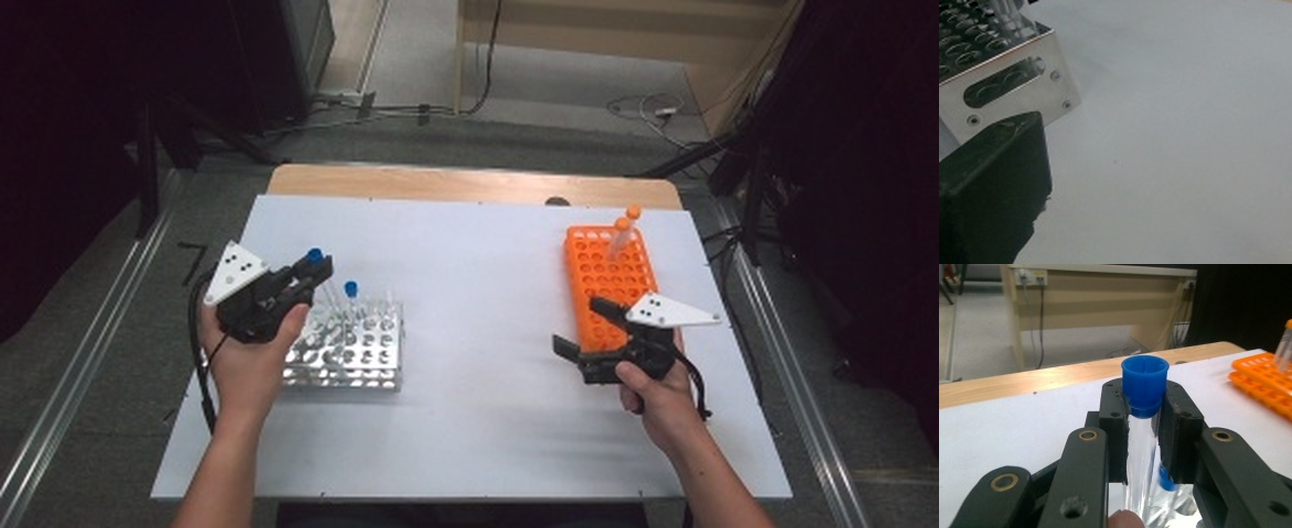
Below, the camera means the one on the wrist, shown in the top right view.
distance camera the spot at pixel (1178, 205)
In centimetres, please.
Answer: 22.6
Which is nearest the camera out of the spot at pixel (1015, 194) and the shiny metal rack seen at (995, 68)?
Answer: spot at pixel (1015, 194)
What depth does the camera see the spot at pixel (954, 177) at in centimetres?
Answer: 6.9
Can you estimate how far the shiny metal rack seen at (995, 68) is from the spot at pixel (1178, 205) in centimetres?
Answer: 16.6
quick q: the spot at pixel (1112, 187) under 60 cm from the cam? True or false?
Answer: true
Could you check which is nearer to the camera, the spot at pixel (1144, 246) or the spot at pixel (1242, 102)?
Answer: spot at pixel (1144, 246)
